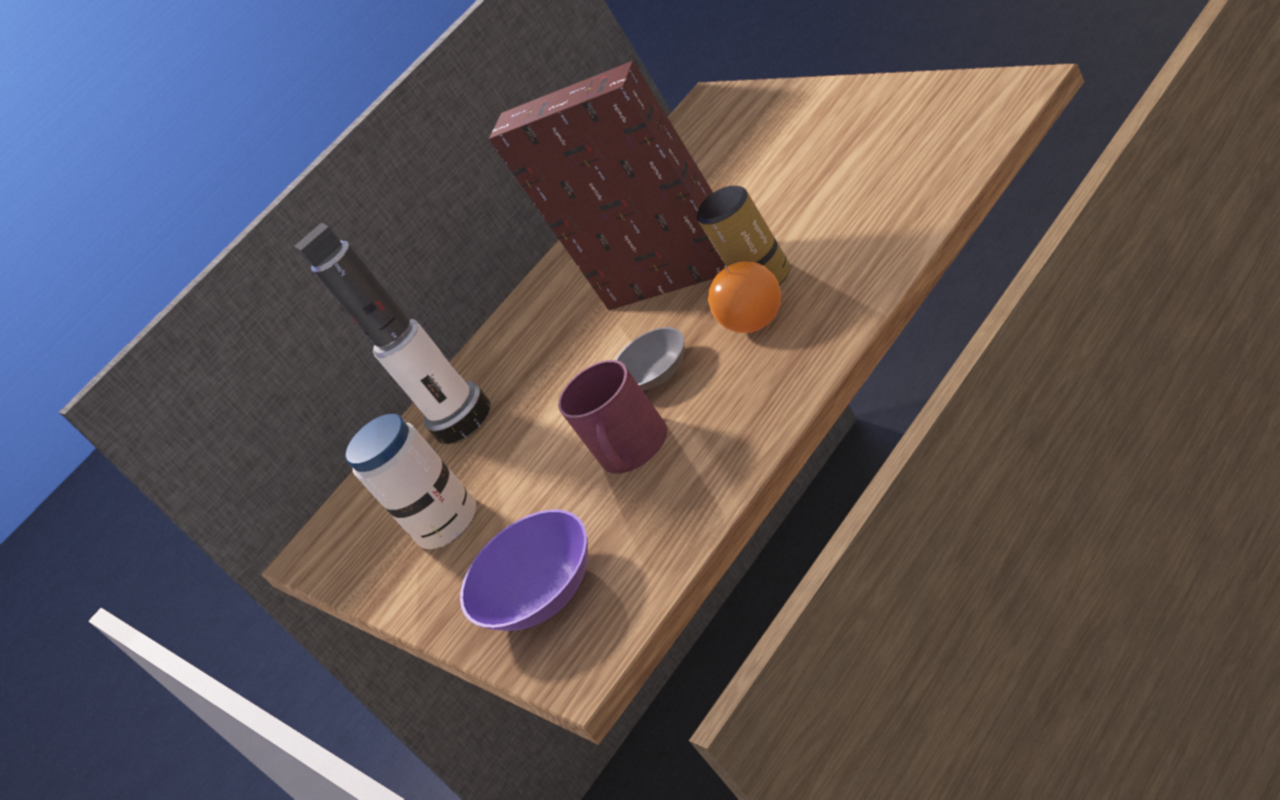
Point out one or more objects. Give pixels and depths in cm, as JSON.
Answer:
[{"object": "block", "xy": [318, 245], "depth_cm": 169.4}, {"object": "bowl", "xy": [654, 356], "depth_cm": 174.0}]

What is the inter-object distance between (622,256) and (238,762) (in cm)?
168.6

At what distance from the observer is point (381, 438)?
1628 mm

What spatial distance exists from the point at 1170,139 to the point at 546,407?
2.563ft

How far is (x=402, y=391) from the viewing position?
82.49 inches

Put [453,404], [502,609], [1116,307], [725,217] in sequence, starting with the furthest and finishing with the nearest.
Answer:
[453,404] > [725,217] > [502,609] > [1116,307]

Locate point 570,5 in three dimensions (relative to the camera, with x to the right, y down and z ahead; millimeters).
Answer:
(-105, -595, 2200)

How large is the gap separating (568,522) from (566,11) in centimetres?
97.1

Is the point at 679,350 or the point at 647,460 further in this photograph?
the point at 679,350

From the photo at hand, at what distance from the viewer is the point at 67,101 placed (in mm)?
4309

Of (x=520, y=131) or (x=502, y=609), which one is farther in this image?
(x=520, y=131)

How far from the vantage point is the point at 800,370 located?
62.36 inches

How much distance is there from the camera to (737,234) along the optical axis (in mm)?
1669

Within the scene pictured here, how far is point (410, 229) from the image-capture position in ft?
6.79

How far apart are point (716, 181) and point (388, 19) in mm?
3286

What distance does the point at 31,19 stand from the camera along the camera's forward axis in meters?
4.21

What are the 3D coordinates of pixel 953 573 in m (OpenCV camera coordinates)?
(0.273, 0.151, 1.267)

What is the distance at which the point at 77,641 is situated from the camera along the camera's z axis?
3.69m
